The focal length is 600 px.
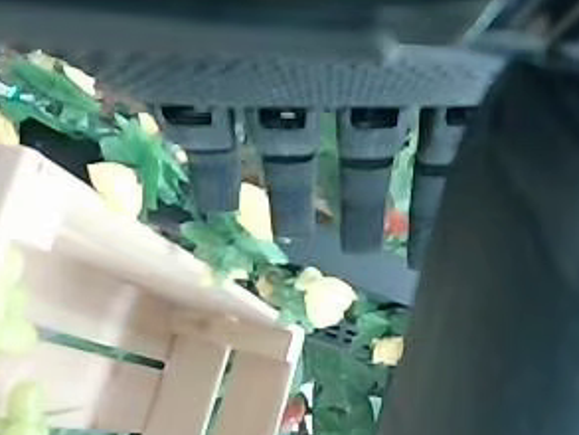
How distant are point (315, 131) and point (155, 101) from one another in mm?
62

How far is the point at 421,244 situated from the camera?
0.502ft

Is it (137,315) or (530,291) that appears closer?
(530,291)

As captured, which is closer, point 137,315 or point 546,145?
point 546,145

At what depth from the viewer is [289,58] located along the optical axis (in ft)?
0.211

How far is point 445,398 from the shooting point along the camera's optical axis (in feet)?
0.213

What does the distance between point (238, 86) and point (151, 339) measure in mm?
559

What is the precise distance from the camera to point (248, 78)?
75mm

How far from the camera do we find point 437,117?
0.116 m

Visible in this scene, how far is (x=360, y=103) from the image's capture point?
84 mm

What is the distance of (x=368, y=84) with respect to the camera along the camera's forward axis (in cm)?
7.6

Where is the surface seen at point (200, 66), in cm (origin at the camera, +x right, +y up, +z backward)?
(-1.0, 1.7, -7.1)

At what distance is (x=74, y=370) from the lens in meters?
0.520

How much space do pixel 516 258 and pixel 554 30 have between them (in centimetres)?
2.0

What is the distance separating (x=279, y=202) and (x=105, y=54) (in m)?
0.108

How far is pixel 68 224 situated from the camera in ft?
0.952

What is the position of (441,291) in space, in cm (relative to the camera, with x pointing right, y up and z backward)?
(1.7, -0.8, -6.5)

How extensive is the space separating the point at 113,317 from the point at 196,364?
10.8 cm

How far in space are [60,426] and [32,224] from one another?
327 millimetres

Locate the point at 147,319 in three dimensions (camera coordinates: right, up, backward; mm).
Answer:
(-138, -100, -590)
